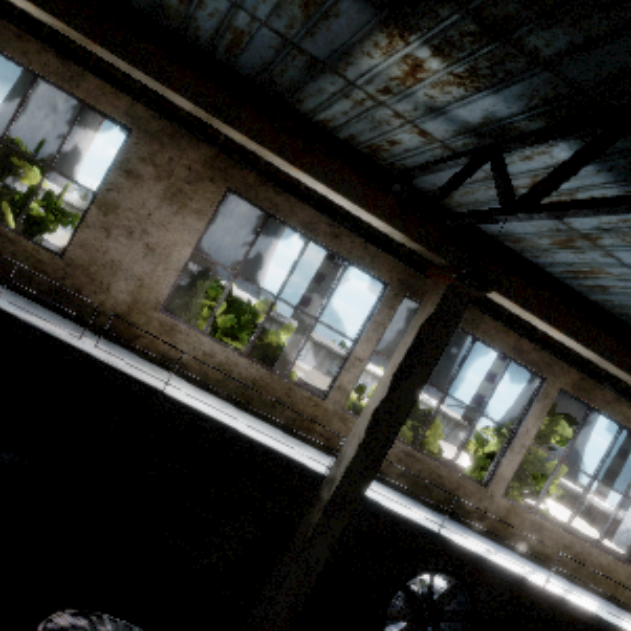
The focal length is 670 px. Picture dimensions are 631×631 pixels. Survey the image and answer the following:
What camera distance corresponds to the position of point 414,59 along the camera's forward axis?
29.5 ft

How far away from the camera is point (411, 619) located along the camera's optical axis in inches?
565

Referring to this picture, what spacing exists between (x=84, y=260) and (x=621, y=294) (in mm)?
10165

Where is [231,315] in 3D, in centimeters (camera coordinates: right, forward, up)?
(-357, 2717, 1)

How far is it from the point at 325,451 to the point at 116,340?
4.68 meters

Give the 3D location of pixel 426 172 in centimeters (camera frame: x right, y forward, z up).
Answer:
(184, 1208, 249)

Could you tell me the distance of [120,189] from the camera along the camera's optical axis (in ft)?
38.3

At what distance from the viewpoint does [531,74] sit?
26.7ft

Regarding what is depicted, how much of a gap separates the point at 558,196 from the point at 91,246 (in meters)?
7.75

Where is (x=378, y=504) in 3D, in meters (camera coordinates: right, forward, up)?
(0.93, 11.08, -3.05)

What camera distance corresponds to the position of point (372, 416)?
34.2 ft

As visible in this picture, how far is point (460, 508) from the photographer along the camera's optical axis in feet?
47.6

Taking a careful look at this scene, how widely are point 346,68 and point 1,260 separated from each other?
6.62m

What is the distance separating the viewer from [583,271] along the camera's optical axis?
44.5 feet

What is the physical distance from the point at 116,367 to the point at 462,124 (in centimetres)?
616

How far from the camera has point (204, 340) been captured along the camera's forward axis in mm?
12430

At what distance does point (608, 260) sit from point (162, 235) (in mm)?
7849

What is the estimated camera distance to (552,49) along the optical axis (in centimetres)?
754
